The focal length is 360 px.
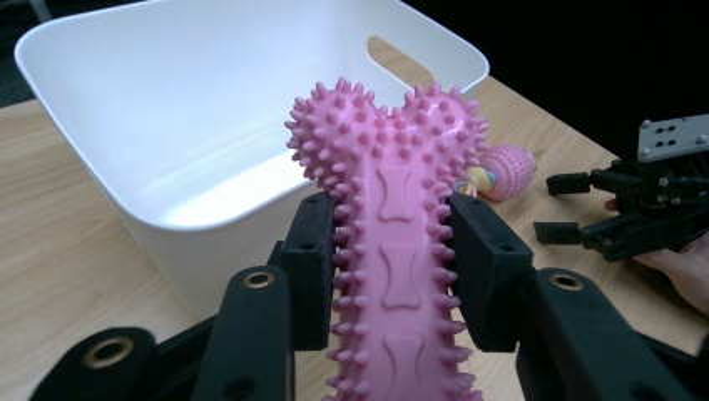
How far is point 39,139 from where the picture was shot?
33.3 centimetres

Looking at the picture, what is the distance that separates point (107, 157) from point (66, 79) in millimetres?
63

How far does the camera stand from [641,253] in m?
0.302

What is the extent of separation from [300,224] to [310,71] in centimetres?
31.8

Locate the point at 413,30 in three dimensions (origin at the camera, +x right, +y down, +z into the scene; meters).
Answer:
(0.049, -0.142, 0.303)

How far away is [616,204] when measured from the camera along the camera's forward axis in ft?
1.208

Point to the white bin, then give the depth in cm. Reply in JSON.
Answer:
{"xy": [193, 126], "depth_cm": 31.6}

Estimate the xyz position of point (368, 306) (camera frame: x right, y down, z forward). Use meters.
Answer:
(0.003, 0.023, 0.078)

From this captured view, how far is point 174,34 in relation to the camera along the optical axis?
0.259 meters

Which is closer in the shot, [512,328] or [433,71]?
[512,328]

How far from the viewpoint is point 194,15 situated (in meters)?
0.262

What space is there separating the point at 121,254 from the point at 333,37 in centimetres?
26.9

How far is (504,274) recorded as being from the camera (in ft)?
0.241

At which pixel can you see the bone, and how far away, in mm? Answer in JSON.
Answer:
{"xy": [393, 226], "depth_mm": 87}

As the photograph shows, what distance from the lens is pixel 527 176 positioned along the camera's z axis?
0.356 m

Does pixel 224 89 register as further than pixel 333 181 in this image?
Yes

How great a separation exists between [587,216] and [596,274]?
2.99 inches

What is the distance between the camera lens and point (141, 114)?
0.905 feet

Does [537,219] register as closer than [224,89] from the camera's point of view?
No
